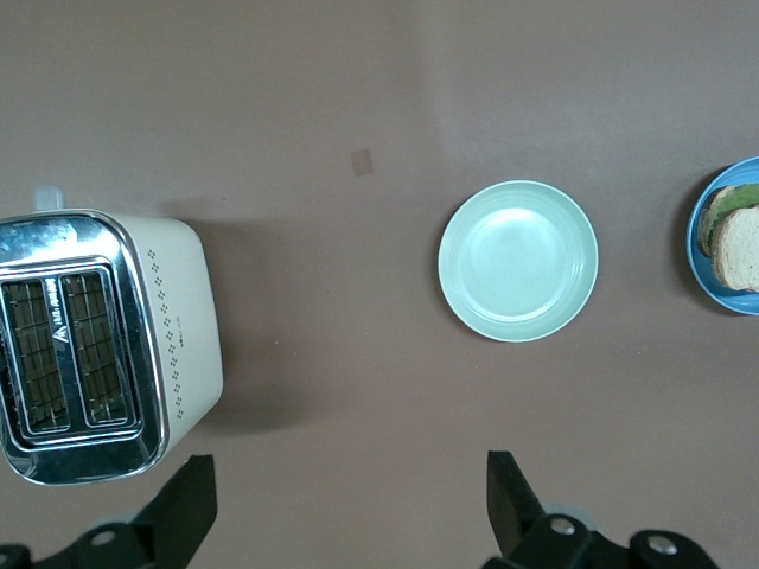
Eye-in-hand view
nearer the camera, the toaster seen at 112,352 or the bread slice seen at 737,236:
toaster
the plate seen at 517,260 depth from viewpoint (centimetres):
57.8
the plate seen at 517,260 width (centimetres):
19.7
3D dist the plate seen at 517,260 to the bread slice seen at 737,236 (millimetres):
250
